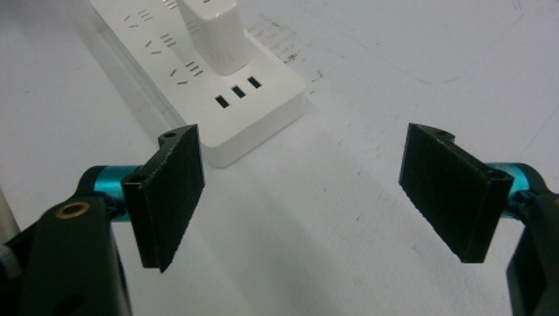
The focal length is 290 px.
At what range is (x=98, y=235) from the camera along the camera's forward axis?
6.0 cm

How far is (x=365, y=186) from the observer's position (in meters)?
0.198

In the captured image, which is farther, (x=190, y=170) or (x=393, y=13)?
(x=393, y=13)

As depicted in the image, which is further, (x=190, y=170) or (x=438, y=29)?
(x=438, y=29)

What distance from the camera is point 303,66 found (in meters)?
0.255

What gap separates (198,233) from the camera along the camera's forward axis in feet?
0.604

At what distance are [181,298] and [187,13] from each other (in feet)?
0.578

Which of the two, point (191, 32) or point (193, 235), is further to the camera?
point (191, 32)

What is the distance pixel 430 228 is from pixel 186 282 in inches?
6.11

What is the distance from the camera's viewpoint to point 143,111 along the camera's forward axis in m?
0.234

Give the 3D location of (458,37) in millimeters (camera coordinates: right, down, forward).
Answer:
(170, -114, 270)

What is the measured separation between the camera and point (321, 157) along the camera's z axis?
21.0 cm

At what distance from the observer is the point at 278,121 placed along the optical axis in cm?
20.9

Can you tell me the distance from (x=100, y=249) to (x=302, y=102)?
17.6 centimetres

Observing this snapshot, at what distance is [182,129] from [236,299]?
0.364 feet

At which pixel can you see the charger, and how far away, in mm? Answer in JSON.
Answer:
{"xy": [214, 33], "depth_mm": 178}

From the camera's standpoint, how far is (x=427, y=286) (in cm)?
16.6

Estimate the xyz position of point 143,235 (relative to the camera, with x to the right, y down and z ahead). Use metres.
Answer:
(-0.036, 0.020, 0.075)
